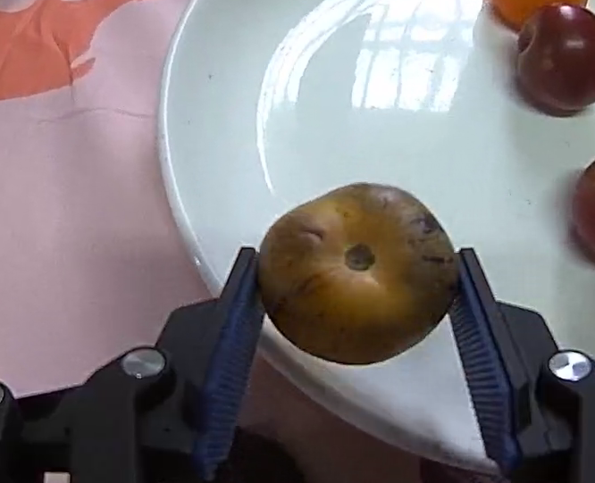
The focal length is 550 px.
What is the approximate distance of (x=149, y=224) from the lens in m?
0.18

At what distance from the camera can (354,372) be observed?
0.14m

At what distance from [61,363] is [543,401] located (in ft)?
0.45

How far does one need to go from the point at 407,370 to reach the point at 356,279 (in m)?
0.06

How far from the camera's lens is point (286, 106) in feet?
0.62

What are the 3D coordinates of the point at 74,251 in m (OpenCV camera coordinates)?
(-0.074, 0.006, 0.173)

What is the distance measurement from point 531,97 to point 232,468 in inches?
6.62

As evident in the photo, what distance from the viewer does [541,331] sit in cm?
8.9

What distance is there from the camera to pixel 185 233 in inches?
5.59

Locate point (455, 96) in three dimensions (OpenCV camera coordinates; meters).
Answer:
(0.059, -0.053, 0.195)

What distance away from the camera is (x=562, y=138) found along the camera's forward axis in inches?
7.36

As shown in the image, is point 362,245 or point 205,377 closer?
point 205,377

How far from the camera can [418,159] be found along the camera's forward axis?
0.18 m

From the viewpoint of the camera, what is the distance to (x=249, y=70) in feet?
0.62

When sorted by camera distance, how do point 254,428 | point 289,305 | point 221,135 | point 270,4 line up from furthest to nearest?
point 270,4 → point 221,135 → point 254,428 → point 289,305

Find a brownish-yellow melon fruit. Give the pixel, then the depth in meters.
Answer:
(355,283), 0.102 meters

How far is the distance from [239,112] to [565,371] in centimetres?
13.9

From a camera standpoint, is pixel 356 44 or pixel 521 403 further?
pixel 356 44

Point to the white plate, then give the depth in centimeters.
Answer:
(209, 55), 17.8 centimeters
